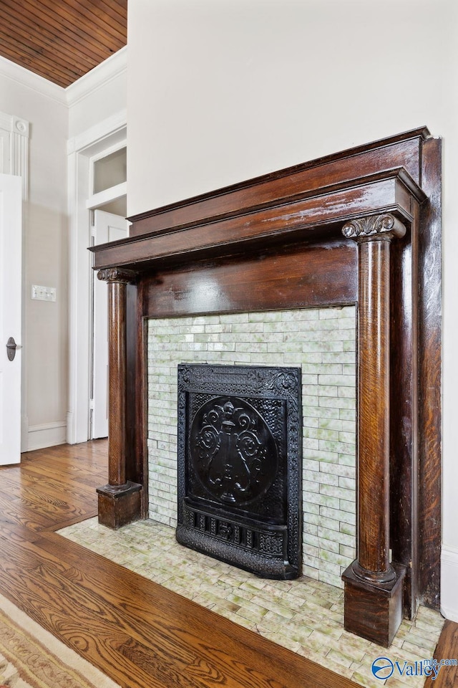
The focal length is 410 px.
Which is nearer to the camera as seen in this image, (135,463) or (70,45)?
(135,463)

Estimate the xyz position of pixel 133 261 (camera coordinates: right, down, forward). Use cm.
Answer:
(-44, -38, 189)

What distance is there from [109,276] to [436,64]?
5.13ft

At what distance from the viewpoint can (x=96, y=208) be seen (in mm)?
3879

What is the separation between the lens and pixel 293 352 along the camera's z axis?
5.25 feet

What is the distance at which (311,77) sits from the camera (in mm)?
1629

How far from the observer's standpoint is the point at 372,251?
1238 mm

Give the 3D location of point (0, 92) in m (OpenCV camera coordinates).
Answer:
(-1.86, -2.04, 3.32)

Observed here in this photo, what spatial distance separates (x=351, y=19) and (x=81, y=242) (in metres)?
2.92

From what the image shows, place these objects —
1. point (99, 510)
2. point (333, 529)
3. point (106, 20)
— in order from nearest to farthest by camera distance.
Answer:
point (333, 529) < point (99, 510) < point (106, 20)

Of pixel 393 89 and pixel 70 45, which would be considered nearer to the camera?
pixel 393 89

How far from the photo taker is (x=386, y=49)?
145cm

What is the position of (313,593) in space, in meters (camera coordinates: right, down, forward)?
(0.31, 0.90, 1.47)

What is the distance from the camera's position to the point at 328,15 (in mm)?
1584

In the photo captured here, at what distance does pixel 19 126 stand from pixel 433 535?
4.03 meters

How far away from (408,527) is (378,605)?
26 cm

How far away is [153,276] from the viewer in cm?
208

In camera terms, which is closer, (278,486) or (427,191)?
(427,191)

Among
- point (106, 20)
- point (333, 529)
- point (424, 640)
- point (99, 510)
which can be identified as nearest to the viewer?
point (424, 640)

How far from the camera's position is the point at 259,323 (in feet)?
5.58

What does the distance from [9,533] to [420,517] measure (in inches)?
71.3

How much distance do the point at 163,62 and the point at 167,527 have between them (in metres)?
2.44

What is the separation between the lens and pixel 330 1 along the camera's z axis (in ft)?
5.15
